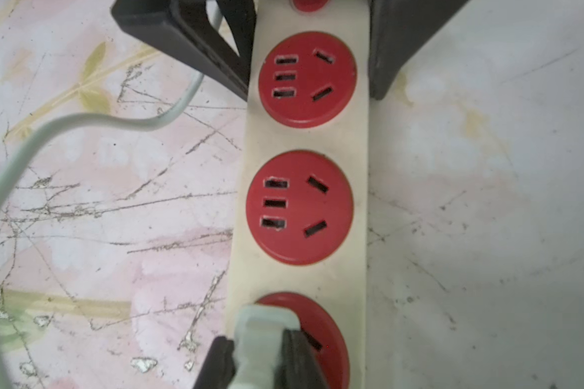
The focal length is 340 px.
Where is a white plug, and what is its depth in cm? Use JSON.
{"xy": [264, 322], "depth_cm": 9.8}
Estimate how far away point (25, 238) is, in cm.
19.5
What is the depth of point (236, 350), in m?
0.087
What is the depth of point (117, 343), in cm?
16.0
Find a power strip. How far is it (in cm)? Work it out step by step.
Location: (303, 85)
Edges: (236, 207), (366, 210)
Apparent size = √((366 − 236)² + (210 − 207)²) = 130 px
Actual size ≈ 4.6 cm
Depth = focal length × actual size ÷ apparent size = 340 × 4.6 ÷ 130 = 12.0 cm
